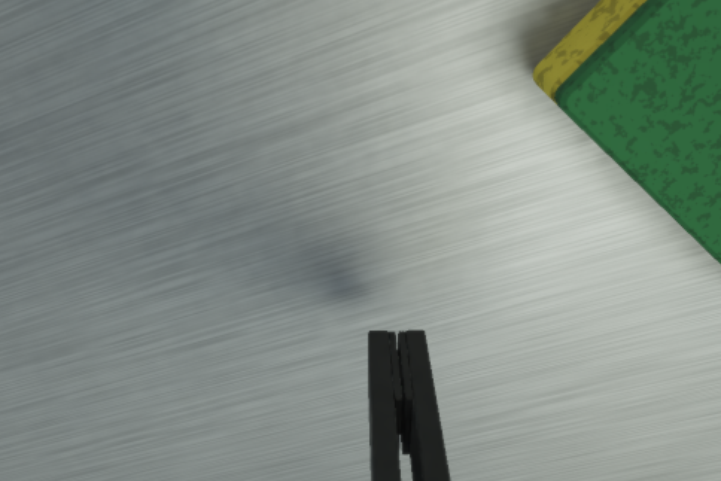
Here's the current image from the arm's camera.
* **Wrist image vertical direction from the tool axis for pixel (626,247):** Up.
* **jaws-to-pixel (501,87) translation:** Right 1.0 in, up 2.4 in, forward 1.0 in.
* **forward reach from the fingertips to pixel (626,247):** 0.9 in.
